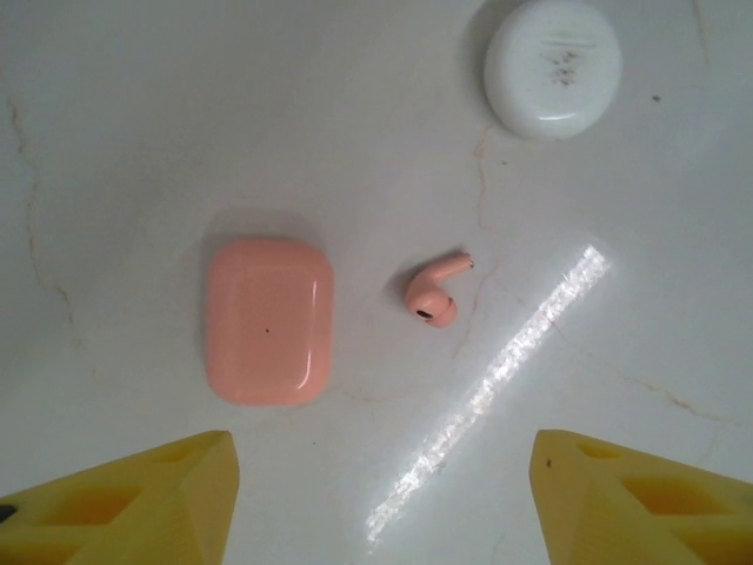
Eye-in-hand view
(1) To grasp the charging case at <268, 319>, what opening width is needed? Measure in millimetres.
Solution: 43 mm.
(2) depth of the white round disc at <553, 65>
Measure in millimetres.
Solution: 158 mm.
